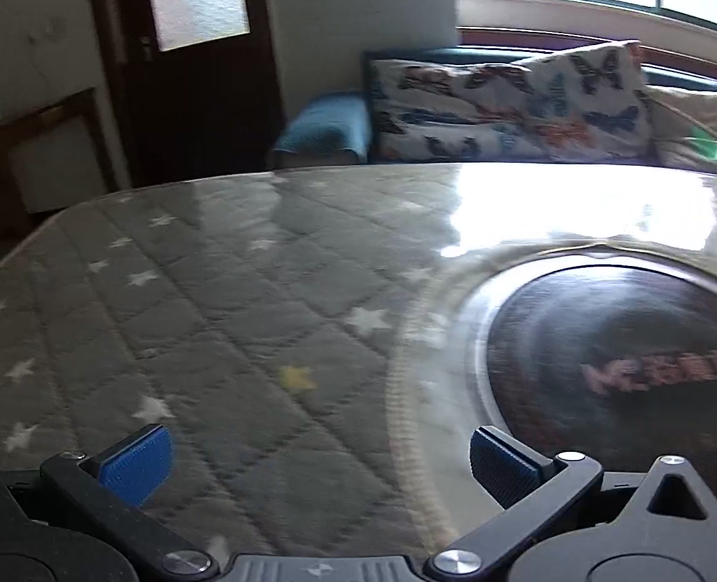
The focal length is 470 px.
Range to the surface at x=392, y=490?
~0.175 m.

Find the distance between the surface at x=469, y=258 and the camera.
~0.328 m.

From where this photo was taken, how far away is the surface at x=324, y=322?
~0.273 m.

